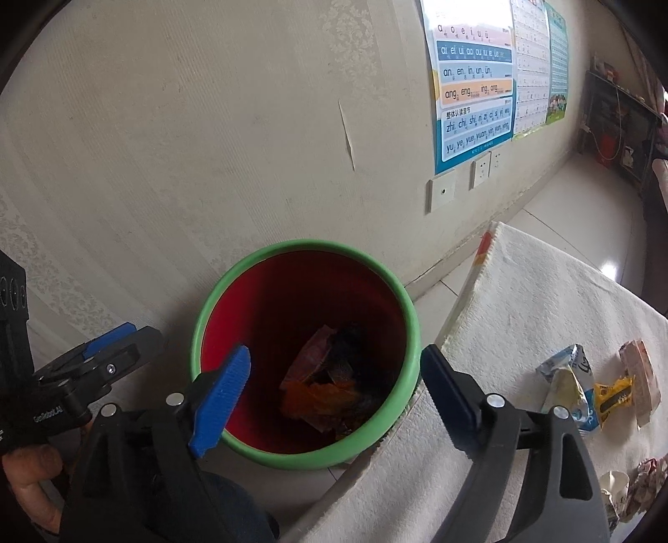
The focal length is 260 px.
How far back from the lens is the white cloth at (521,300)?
0.226 metres.

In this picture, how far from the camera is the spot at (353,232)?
0.460 metres.

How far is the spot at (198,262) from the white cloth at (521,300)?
0.413 metres.

